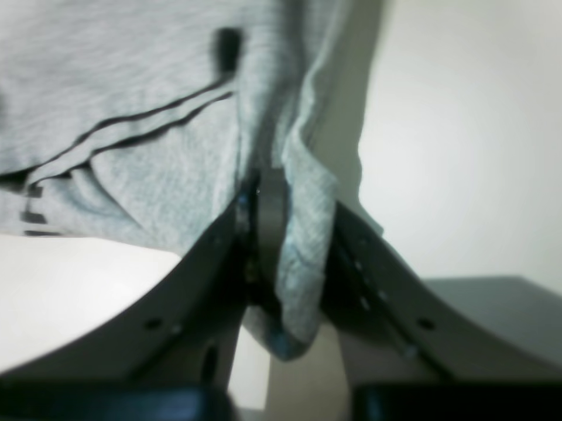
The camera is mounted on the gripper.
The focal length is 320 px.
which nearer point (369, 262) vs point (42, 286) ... point (369, 262)
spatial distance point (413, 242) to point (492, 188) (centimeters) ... 2.9
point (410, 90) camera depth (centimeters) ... 10.3
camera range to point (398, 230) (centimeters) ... 10.5
